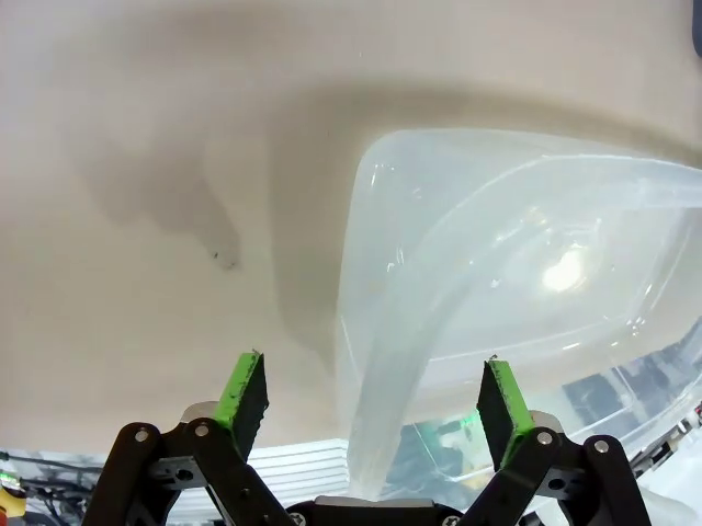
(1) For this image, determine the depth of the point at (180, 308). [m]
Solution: roughly 0.169 meters
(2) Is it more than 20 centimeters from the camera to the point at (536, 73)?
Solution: nope
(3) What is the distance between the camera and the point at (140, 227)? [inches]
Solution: roughly 5.6 inches
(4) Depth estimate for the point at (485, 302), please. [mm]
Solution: roughly 220 millimeters
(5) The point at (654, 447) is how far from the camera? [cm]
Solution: roughly 109.0 centimeters
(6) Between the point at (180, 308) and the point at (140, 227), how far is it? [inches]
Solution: roughly 1.7 inches
